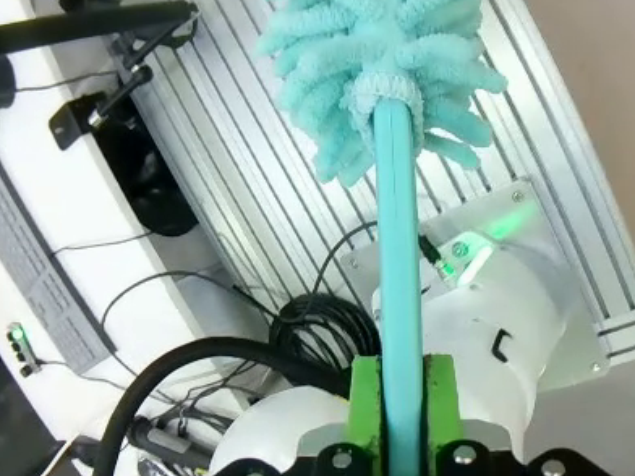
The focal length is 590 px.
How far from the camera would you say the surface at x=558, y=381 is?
Somewhere near 60.3 centimetres.
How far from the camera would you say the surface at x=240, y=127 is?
Somewhere near 67.7 centimetres.
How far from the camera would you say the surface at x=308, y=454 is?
Somewhere near 11.1 centimetres.
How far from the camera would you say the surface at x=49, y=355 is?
Somewhere near 91.8 centimetres.
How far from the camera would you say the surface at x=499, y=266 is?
Somewhere near 53.9 centimetres.
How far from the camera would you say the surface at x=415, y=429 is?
Somewhere near 12.7 centimetres.
